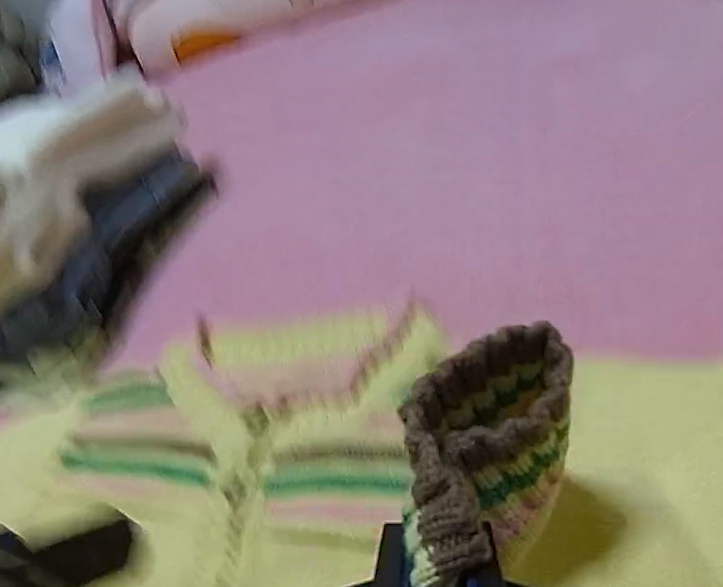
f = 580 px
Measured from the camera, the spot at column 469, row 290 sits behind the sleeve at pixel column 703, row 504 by 5.8 in.
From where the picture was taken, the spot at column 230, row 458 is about 10.2 in away.
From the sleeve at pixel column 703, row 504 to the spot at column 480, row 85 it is 18.4 in.
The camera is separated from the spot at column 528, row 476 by 4.7 in.
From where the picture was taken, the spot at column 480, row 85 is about 21.0 in away.
